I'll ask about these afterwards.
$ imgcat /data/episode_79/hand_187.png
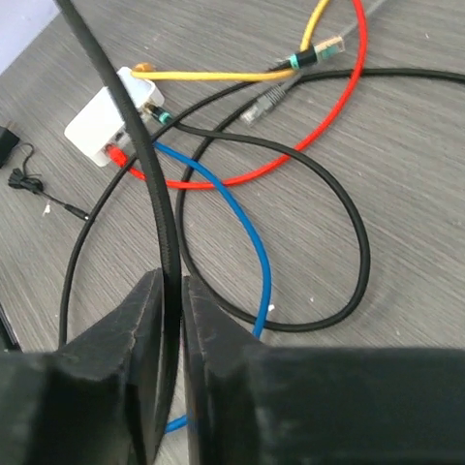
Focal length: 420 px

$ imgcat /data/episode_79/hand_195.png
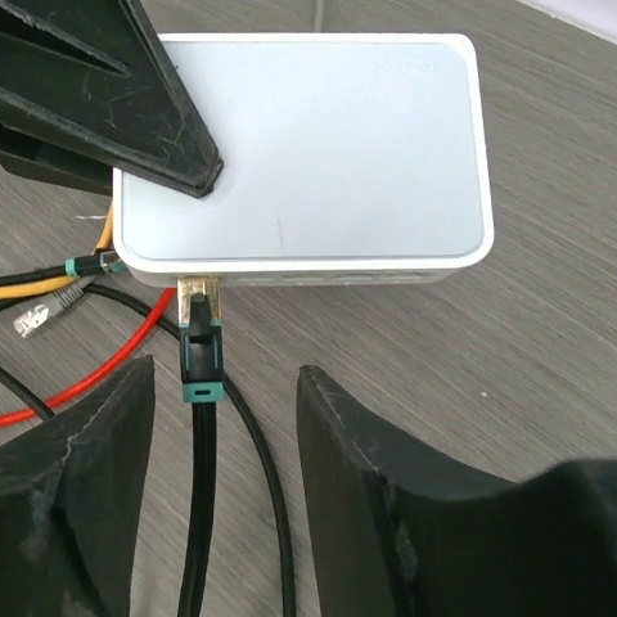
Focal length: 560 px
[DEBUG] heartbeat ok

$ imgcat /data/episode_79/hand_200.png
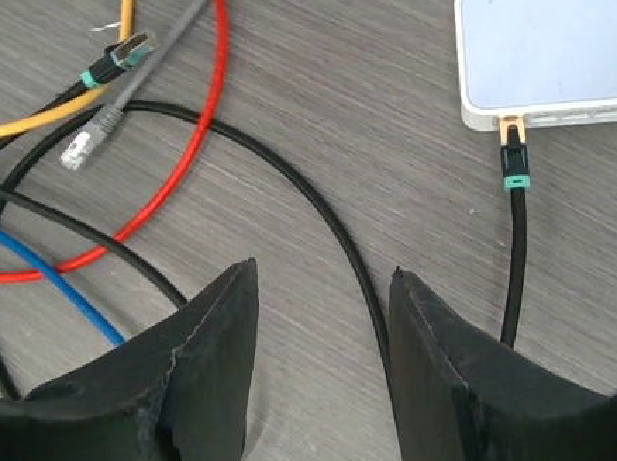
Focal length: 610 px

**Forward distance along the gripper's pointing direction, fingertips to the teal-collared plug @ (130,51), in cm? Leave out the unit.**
18.6

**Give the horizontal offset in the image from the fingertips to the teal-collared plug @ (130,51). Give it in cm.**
left by 10.2

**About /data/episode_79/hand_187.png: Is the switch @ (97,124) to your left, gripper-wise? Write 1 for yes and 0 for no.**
1

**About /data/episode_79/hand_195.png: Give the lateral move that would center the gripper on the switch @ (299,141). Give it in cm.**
right by 2.2

